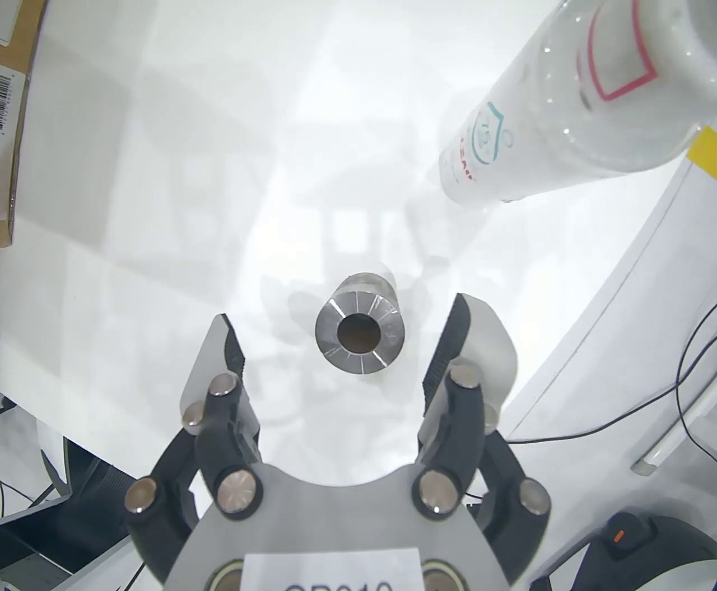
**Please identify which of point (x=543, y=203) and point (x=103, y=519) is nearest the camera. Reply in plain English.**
In this photo, of point (x=543, y=203) and point (x=103, y=519), the one closer to the camera is point (x=543, y=203).

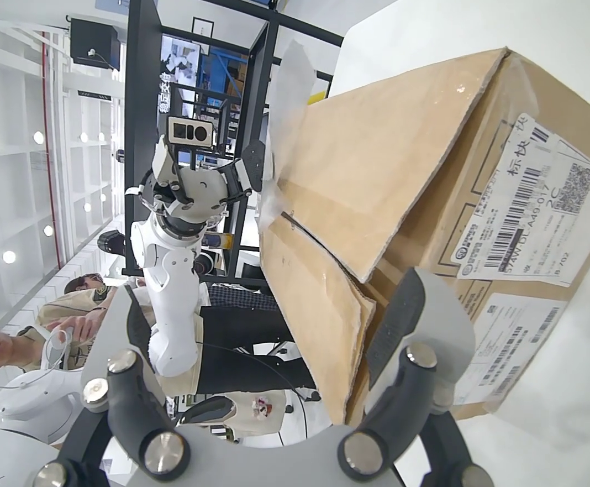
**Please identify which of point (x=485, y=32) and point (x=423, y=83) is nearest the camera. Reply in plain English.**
In this photo, of point (x=485, y=32) and point (x=423, y=83), the one closer to the camera is point (x=423, y=83).

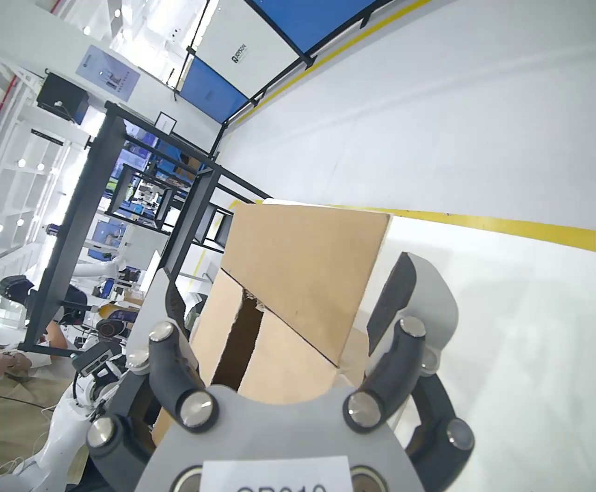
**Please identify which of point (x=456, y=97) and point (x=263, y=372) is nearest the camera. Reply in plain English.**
In this photo, of point (x=456, y=97) and point (x=263, y=372), the one closer to the camera is point (x=263, y=372).

